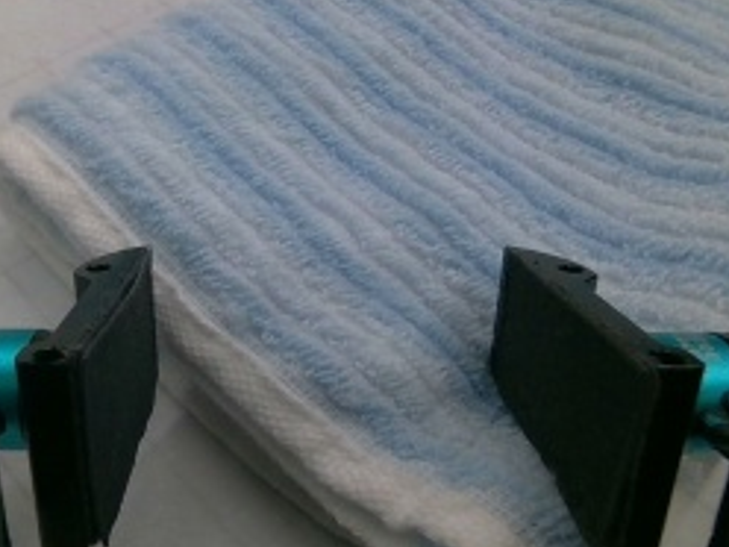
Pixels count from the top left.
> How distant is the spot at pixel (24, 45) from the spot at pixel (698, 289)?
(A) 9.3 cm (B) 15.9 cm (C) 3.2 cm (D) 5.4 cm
B
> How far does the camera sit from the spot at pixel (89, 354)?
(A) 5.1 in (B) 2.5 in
B
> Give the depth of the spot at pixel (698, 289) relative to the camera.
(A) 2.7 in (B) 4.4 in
B
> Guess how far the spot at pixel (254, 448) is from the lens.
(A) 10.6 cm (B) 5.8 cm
A
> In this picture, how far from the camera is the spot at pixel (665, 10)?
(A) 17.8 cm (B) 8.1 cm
A
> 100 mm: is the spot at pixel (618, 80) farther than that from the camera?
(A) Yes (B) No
A
